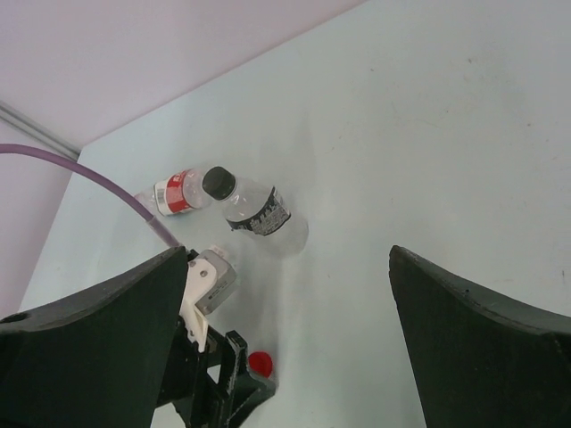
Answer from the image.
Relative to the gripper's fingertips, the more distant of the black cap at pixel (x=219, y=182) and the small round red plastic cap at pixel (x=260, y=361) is the small round red plastic cap.
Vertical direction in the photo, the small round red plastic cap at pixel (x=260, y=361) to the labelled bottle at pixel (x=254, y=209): up.
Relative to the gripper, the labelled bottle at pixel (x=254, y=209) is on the left.
